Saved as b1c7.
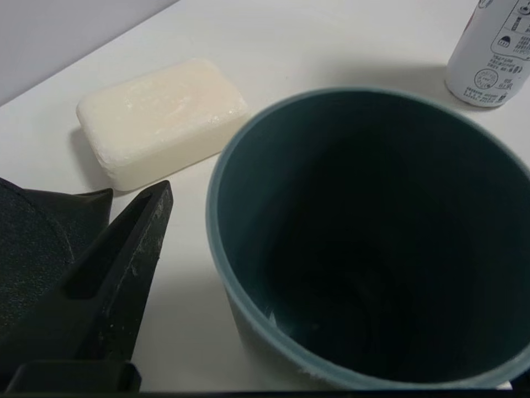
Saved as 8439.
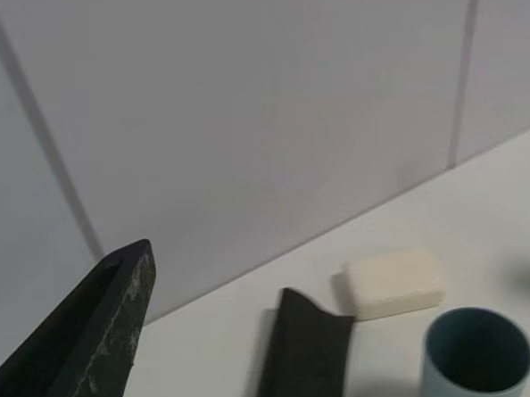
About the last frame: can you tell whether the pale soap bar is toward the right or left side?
Right
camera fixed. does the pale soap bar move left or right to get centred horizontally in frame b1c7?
Right
